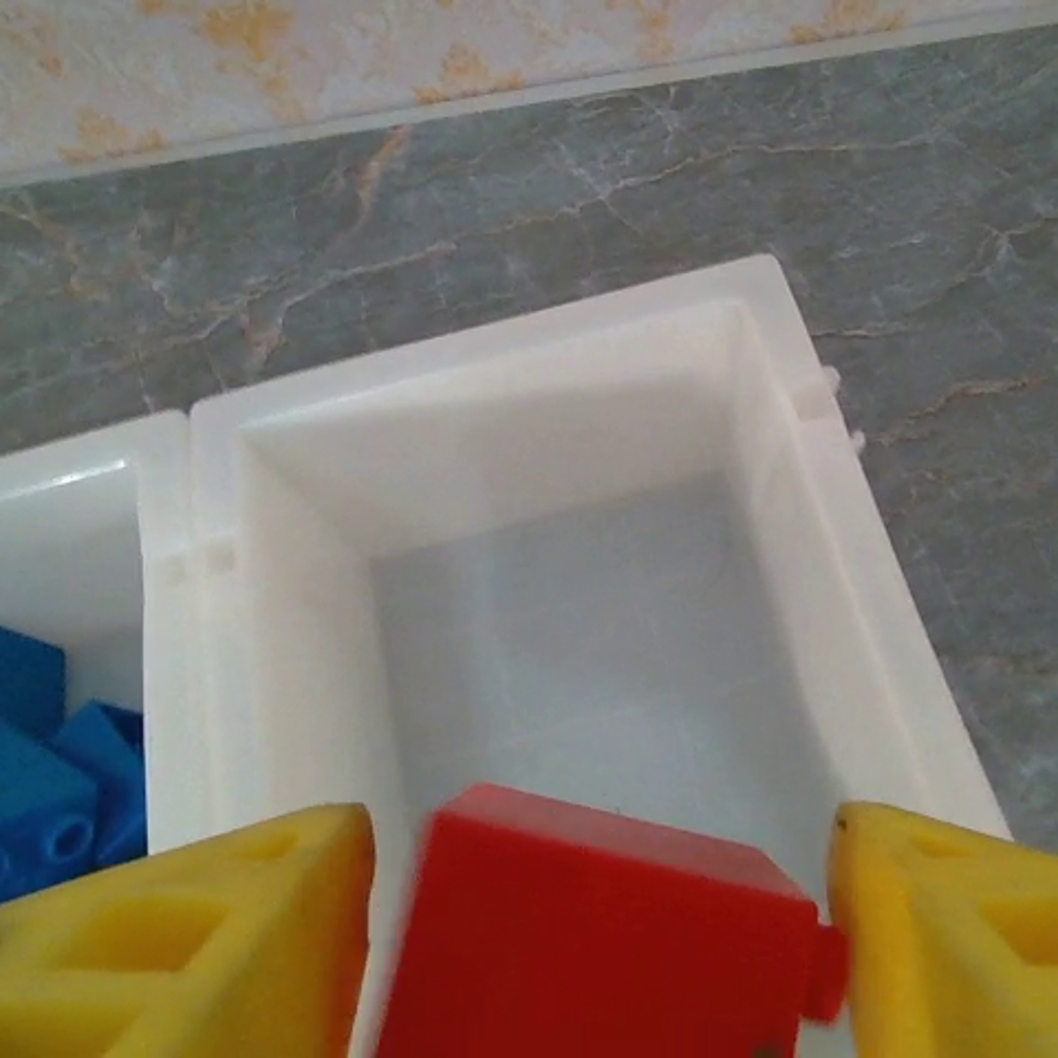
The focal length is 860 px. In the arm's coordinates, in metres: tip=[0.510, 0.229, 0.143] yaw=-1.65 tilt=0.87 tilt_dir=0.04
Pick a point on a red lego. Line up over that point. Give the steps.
Red lego: pixel (602, 915)
Where the gripper would land: (602, 845)
Offset right in the picture ≈ 0.002 m
Offset up in the picture ≈ -0.007 m
Picture right, in the arm's axes = (cos(yaw), sin(yaw)) = (cos(-1.65), sin(-1.65)) = (-0.079, -0.997)
Picture up, in the arm's axes = (-sin(yaw), cos(yaw)) = (0.997, -0.079)
Move = offset right × picture right + offset up × picture up = 0.002 × (-0.079, -0.997) + (-0.007) × (0.997, -0.079) = (-0.007, -0.001) m
Target = tip + move = (0.510, 0.229) + (-0.007, -0.001) = (0.503, 0.228) m
Length of the move = √((-0.007)² + (-0.001)²) = 0.007 m
Lined up before moving (within 0.02 m)? 0.007 < 0.02, so yes
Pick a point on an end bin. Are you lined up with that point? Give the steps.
End bin: pixel (525, 441)
Where the gripper would land: (602, 845)
Offset right in the picture ≈ -0.026 m
Offset up in the picture ≈ 0.087 m
Picture right, in the arm's axes = (cos(yaw), sin(yaw)) = (cos(-1.65), sin(-1.65)) = (-0.079, -0.997)
Picture up, in the arm's axes = (-sin(yaw), cos(yaw)) = (0.997, -0.079)
Move = offset right × picture right + offset up × picture up = -0.026 × (-0.079, -0.997) + 0.087 × (0.997, -0.079) = (0.089, 0.019) m
Target = tip + move = (0.510, 0.229) + (0.089, 0.019) = (0.599, 0.248) m
Length of the move = √(0.089² + 0.019²) = 0.091 m
Lined up (within 0.02 m)? 0.091 ≥ 0.02, so no
